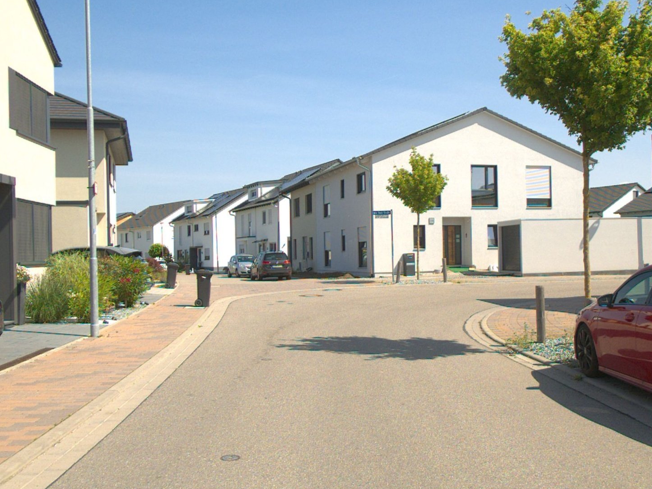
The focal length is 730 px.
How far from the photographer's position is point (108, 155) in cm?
2851

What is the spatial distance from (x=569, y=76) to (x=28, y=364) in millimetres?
8683

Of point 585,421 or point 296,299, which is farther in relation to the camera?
point 296,299

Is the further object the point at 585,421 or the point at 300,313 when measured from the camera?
the point at 300,313

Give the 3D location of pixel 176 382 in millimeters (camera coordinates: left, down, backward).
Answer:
(1761, 1552, -8630)

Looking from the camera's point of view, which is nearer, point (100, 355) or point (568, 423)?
point (568, 423)

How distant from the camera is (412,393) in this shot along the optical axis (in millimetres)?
8025

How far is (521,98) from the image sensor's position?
11485mm

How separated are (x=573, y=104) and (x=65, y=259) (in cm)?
1379

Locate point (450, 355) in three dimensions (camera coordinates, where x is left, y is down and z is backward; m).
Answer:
(-1.90, 1.61, -11.05)

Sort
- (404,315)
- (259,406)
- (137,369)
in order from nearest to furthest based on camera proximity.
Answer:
(259,406), (137,369), (404,315)

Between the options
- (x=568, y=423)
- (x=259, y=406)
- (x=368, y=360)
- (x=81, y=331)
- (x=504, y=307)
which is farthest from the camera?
(x=504, y=307)

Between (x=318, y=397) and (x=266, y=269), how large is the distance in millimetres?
29914

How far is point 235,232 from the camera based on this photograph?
2953 inches

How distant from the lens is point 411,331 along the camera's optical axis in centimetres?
1416

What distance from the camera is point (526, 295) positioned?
2387cm

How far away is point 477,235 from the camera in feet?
129

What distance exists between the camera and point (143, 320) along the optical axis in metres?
15.9

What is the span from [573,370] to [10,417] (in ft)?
22.0

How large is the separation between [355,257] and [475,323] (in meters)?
25.0

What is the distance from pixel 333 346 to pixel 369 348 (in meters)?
0.59

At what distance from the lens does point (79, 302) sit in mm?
14997

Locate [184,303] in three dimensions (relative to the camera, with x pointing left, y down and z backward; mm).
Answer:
(3985, 1599, -20712)
